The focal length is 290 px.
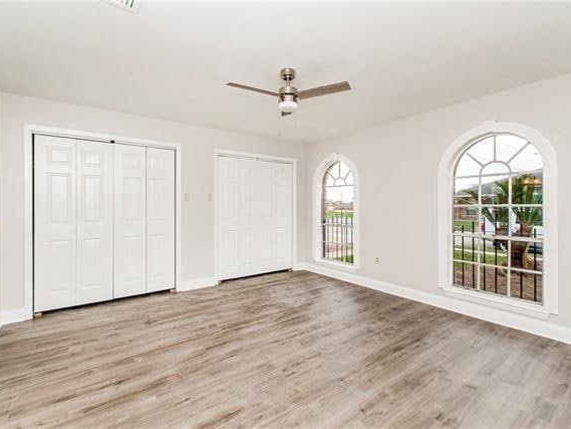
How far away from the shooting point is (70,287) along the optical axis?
3.74 metres

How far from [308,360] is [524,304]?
2.43 meters

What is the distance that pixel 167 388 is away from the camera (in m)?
2.13

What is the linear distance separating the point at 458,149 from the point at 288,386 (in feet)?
10.8

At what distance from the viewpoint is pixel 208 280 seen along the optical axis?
4.75m

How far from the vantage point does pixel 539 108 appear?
2904mm

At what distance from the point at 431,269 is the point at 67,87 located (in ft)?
15.7

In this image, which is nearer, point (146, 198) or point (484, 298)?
point (484, 298)

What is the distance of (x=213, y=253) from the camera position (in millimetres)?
4807

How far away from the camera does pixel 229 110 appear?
151 inches

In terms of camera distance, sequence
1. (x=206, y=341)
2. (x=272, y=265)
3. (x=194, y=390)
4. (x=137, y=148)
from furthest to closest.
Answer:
(x=272, y=265)
(x=137, y=148)
(x=206, y=341)
(x=194, y=390)

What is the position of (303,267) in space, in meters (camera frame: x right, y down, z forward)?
(0.37, 1.08, 5.90)

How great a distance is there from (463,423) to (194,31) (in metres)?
3.16

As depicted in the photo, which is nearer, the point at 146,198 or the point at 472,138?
the point at 472,138

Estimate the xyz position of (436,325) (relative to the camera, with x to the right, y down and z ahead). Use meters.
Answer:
(1.67, 1.22, 3.18)

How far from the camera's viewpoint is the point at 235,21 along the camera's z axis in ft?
6.65

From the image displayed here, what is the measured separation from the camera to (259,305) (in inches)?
151

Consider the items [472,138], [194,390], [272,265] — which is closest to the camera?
[194,390]

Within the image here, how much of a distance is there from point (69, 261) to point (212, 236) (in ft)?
6.11

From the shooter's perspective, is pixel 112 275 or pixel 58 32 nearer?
pixel 58 32

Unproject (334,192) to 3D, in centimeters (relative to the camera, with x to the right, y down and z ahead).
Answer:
(95, -42, 555)

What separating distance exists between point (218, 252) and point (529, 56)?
4.47m

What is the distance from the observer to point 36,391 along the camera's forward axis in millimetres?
2117
